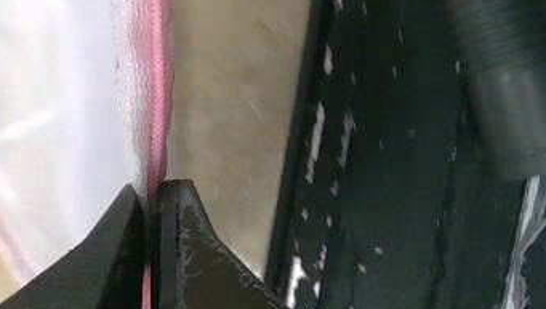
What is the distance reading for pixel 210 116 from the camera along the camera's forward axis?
217mm

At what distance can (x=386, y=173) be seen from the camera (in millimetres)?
202

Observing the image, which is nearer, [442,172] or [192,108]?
[442,172]

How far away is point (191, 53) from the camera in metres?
0.22

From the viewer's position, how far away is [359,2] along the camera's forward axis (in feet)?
0.65

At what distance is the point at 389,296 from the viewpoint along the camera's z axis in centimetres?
20.6

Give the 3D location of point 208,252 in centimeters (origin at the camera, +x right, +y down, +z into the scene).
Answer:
(-1.0, 1.4, 10.5)

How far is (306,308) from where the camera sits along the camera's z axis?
0.21m

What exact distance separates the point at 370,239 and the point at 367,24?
2.42 inches

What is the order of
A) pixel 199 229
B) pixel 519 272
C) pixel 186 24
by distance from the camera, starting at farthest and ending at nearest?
pixel 186 24 > pixel 519 272 > pixel 199 229

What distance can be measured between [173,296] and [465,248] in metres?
0.13

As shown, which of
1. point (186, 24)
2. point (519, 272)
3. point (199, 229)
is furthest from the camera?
point (186, 24)

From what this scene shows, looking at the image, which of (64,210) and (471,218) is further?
(64,210)

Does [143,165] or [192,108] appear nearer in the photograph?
[143,165]

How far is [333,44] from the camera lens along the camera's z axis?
20.2 cm

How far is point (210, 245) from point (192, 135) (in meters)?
0.12

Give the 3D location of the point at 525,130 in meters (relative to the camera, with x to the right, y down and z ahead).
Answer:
(0.060, -0.006, 0.172)

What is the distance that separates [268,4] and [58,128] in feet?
0.26

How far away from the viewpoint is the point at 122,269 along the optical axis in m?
0.10

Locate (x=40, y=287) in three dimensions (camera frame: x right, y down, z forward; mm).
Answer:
(-30, 17, 89)

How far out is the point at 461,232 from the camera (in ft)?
0.65

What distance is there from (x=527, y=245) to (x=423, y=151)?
36 mm

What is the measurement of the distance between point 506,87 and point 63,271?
4.72 inches
